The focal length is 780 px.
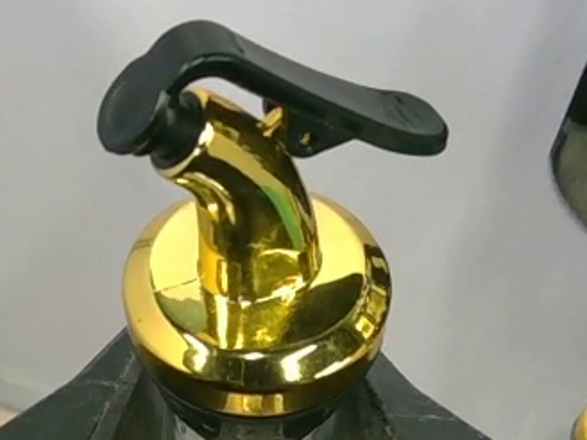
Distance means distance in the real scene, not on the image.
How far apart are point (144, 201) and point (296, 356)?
388 mm

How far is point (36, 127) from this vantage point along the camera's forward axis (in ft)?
1.496

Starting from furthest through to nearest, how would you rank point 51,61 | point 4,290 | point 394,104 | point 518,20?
point 4,290 → point 51,61 → point 518,20 → point 394,104

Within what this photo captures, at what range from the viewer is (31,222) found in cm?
51.2

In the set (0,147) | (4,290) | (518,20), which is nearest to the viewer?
(518,20)

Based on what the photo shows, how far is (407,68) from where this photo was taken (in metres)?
0.376

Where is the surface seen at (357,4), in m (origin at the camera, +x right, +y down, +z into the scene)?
(0.028, -0.099, 0.361)

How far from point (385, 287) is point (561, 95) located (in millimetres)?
292

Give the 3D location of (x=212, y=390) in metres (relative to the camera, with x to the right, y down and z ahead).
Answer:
(-0.011, 0.022, 0.099)

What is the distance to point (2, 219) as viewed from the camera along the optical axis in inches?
20.29

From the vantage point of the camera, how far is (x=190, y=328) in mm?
100

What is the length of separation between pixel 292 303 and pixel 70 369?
1.831 ft

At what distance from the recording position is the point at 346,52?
0.379m

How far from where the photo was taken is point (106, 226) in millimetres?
497

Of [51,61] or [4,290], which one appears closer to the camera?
[51,61]

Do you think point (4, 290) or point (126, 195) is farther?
point (4, 290)

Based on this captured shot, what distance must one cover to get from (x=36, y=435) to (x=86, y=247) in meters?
0.443

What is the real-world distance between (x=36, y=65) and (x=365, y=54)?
0.605 ft

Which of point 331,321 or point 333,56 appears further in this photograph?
point 333,56

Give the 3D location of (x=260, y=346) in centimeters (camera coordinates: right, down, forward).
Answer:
(-0.4, 1.6, 9.9)

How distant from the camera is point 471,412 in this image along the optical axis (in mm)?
533

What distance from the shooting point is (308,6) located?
367 millimetres

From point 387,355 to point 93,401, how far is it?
0.430 meters
